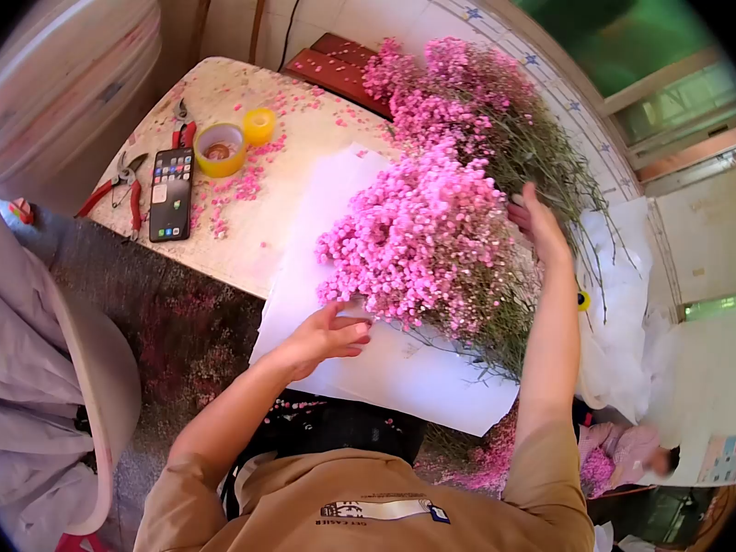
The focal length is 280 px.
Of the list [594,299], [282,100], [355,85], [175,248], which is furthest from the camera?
[594,299]

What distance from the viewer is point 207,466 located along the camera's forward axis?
254mm

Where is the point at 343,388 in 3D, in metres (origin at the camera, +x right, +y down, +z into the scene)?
(-0.044, 0.204, 0.488)

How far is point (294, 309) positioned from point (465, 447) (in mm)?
1200

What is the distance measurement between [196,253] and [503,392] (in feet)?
2.205

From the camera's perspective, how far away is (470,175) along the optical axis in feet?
1.173

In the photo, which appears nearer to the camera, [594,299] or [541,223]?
[541,223]

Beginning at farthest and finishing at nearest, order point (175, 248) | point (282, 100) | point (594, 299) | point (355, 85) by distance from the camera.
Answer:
point (594, 299) → point (355, 85) → point (282, 100) → point (175, 248)

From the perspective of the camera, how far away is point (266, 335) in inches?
16.81

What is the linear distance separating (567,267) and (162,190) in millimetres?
654

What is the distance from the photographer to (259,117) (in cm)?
43.4

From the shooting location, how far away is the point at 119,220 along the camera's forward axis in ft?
1.131

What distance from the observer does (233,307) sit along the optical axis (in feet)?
2.950

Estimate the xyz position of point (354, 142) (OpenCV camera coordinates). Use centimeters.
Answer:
(-2.7, -28.2, 55.0)

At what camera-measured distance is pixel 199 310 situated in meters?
0.867

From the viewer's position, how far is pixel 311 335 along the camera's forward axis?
0.347 metres

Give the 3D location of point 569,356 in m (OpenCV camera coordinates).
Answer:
(0.283, 0.110, 0.311)

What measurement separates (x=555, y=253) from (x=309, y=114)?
0.536m

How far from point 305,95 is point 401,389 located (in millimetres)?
652

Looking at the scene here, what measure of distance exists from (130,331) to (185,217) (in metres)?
0.765

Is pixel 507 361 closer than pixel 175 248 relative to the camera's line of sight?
No

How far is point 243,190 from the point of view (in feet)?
1.430

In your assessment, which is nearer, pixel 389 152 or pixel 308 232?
pixel 308 232
